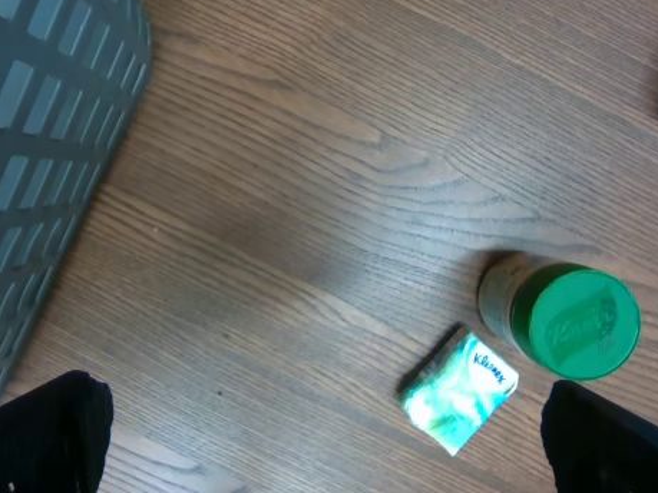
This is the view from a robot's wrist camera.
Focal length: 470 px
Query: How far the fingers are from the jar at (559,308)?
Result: 21.5cm
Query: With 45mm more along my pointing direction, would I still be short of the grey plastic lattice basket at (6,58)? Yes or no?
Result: yes
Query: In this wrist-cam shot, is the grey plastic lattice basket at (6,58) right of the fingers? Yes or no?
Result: no
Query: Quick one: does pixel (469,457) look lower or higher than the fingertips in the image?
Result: lower
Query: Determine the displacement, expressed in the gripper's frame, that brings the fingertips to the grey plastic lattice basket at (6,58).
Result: left: 10.9cm, then up: 5.7cm, then forward: 10.1cm
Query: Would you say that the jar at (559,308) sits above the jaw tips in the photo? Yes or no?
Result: yes
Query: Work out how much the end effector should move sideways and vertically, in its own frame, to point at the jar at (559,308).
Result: right: 13.5cm, then down: 8.0cm
